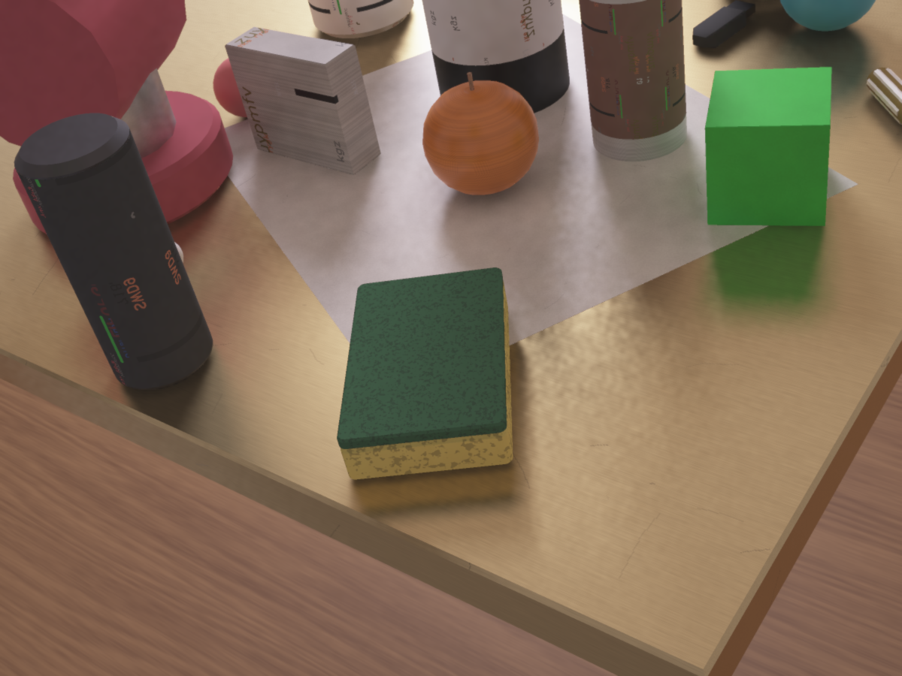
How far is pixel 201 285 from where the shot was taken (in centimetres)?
63.6

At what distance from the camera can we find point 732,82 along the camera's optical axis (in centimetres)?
59.0

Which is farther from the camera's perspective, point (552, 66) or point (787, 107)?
point (552, 66)

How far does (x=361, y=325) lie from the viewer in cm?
53.8

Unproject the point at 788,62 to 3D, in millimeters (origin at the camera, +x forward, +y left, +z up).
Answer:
(718, -217, 177)

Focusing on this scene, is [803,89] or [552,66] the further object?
[552,66]

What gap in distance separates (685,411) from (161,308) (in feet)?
0.827

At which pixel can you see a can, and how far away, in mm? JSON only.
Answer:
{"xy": [116, 248], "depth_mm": 512}

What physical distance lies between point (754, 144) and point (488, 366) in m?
0.184

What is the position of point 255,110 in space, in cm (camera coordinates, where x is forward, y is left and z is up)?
(72.2, 12.6, 14.7)

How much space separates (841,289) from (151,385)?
0.343m

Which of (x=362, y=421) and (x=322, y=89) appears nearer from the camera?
(x=362, y=421)

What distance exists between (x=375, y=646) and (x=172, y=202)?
854 millimetres

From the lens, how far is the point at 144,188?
1.691 feet

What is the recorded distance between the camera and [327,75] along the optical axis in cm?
65.7

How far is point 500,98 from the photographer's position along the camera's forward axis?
0.623 meters

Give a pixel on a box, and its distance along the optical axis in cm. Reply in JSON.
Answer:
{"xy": [304, 98], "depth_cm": 68.4}

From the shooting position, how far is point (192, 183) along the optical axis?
0.689 metres

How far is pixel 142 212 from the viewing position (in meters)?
0.515
